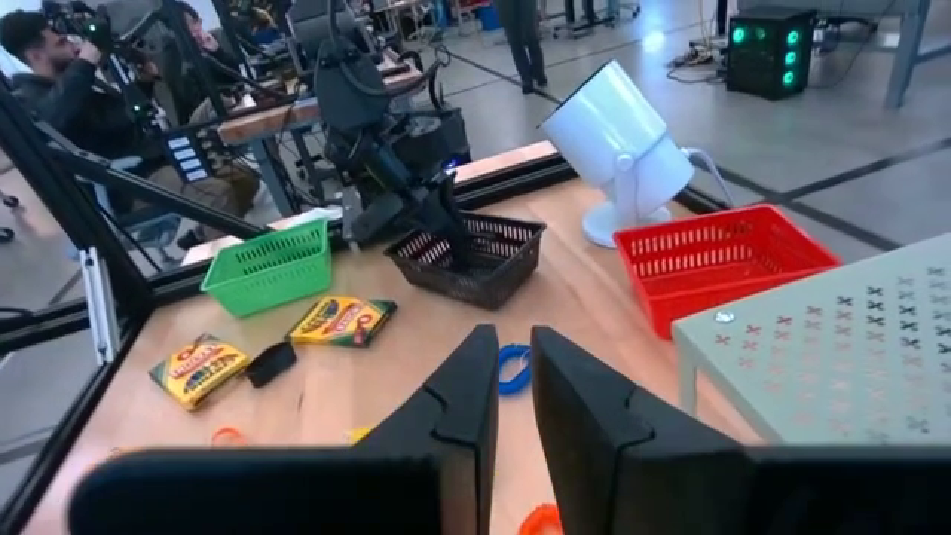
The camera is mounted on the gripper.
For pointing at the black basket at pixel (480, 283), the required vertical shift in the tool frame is down.
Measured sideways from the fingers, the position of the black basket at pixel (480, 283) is 0.005 meters to the left.
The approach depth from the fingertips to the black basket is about 0.342 meters.
